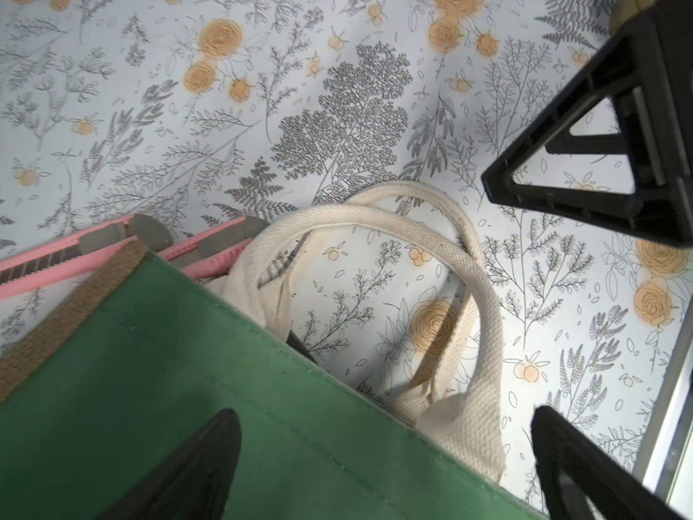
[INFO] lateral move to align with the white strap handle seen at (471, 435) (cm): right: 4.0
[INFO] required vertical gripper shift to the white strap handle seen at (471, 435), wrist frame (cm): down: 4.2
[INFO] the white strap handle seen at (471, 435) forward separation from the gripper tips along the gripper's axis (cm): 2.3
